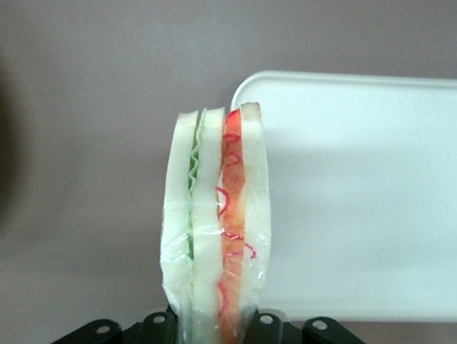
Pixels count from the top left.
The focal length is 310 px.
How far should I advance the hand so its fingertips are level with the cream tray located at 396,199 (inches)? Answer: About 6.8 in along the axis.
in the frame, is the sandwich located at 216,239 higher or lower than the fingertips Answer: In the frame, the sandwich located at 216,239 appears higher than the fingertips.
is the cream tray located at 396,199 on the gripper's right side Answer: yes
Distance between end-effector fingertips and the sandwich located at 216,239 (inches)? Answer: About 2.4 in.
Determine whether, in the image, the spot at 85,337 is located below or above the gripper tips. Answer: In the image, the spot at 85,337 is below the gripper tips.
